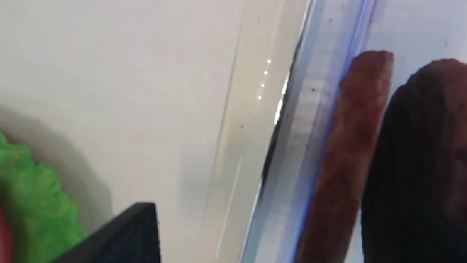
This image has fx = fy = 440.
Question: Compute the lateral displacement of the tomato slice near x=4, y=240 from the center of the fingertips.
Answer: 0.114 metres left.

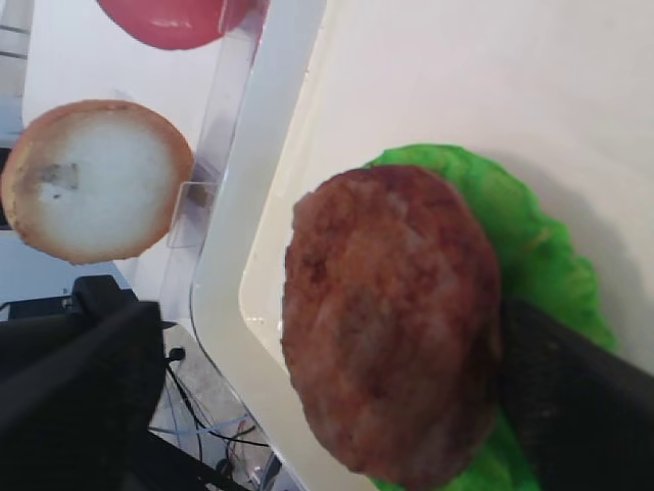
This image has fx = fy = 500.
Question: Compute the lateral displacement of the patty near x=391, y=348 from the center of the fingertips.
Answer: 0.015 metres right.

